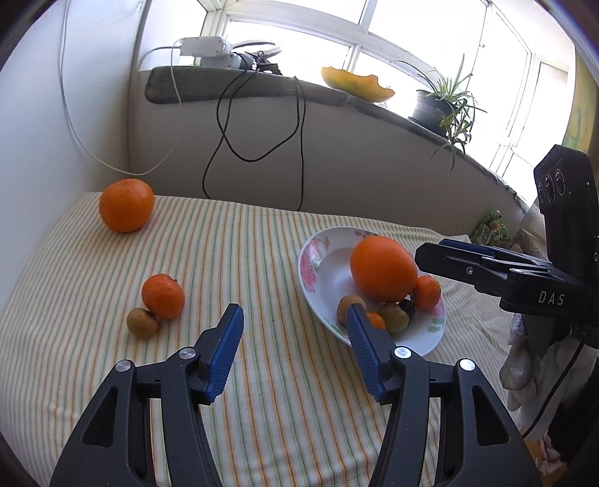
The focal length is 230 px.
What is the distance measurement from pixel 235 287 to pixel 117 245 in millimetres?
150

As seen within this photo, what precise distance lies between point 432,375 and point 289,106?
462 millimetres

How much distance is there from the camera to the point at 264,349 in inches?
6.82

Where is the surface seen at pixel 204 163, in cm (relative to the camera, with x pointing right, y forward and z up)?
(-19.0, 43.7, 17.9)

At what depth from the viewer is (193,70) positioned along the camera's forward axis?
0.309 metres

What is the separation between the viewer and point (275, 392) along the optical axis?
14.6 cm

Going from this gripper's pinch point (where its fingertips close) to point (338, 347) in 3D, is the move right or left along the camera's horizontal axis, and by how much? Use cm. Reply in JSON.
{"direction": "right", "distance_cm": 3.9}

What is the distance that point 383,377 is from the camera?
0.063 metres

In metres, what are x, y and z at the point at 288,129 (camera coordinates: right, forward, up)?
(-0.013, 0.422, 0.240)

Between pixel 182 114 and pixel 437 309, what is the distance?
0.522m

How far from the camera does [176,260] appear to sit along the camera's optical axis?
21.6cm

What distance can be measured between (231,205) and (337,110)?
301 millimetres

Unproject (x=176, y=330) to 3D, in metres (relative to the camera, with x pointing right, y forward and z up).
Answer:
(-0.097, 0.163, -0.067)

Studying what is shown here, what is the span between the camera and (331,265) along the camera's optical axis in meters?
0.250

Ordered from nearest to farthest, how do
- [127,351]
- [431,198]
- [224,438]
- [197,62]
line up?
[224,438]
[127,351]
[197,62]
[431,198]

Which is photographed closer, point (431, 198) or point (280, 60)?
point (431, 198)

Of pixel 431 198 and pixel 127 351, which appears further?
pixel 431 198

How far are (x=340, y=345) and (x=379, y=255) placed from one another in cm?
9.0

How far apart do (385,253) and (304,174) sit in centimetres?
34.6

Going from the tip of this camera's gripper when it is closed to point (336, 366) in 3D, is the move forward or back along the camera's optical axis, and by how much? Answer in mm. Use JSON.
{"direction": "forward", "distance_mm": 43}

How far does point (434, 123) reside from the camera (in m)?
0.471

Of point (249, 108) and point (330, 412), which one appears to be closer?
point (330, 412)

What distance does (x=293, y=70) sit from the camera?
91.0 cm

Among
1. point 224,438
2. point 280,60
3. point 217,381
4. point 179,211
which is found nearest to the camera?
point 217,381

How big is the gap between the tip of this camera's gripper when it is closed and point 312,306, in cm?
4.9

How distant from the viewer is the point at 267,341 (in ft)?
0.589

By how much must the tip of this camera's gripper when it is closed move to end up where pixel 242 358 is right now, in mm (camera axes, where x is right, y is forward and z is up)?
(-41, 32, -51)
